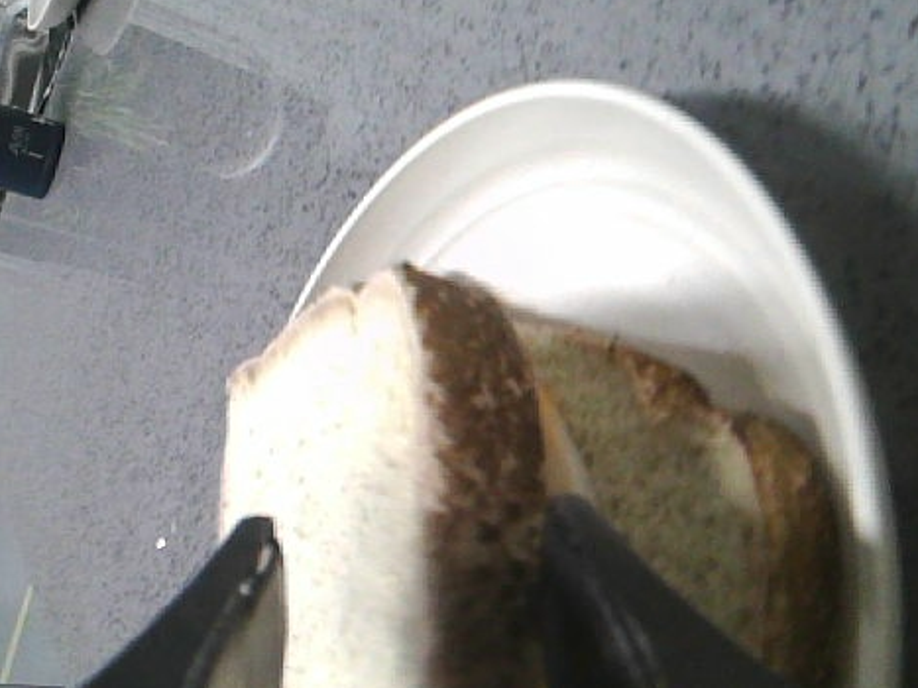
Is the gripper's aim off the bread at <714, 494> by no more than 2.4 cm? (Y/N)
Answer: N
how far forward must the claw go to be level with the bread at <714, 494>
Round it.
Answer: 3 cm along the approach axis.
